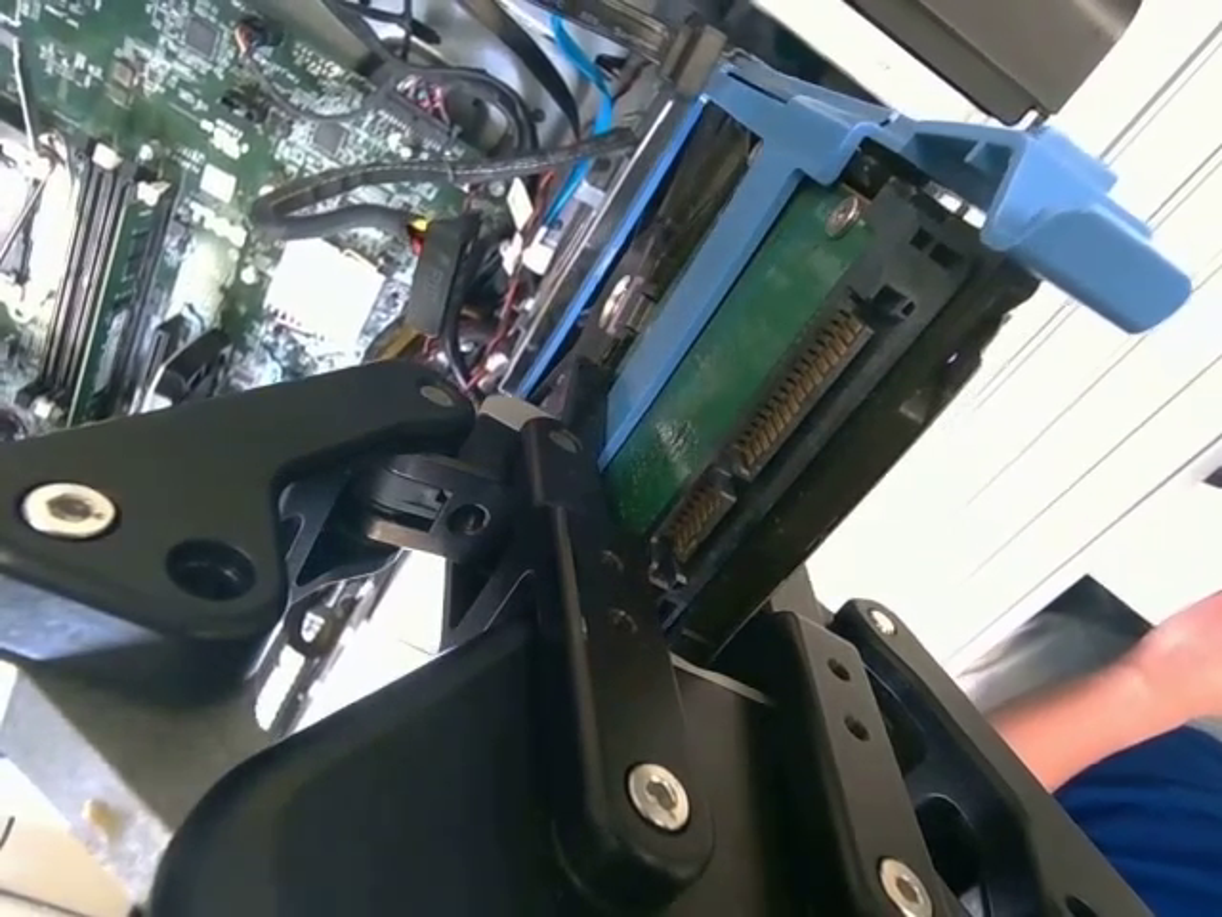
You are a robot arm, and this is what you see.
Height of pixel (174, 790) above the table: 306 millimetres.
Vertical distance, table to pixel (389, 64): 0 millimetres.
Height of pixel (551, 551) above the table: 273 millimetres.
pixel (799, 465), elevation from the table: 258 millimetres.
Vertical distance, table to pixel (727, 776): 290 millimetres.
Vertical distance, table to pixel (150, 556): 293 millimetres.
